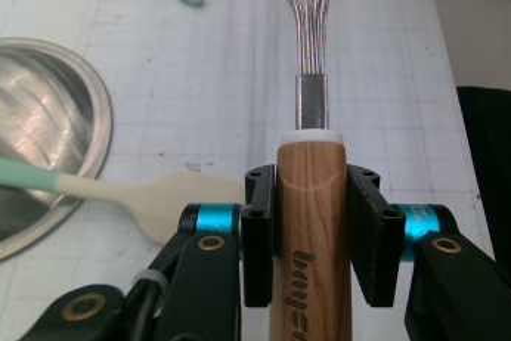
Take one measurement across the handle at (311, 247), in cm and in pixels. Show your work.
Actual span ≈ 1.6 cm
Edge pixels: (281, 247), (346, 247)
Span in the image = 346 − 281 = 65 px
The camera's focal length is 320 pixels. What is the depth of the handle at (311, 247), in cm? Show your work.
Distance from the camera = focal length × actual span / span in the image = 320 × 1.6 / 65 = 7.9 cm
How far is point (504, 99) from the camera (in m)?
0.33
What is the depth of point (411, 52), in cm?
21.5
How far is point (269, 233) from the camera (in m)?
0.07
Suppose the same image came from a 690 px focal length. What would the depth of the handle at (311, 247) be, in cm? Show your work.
Distance from the camera = focal length × actual span / span in the image = 690 × 1.6 / 65 = 17.0 cm
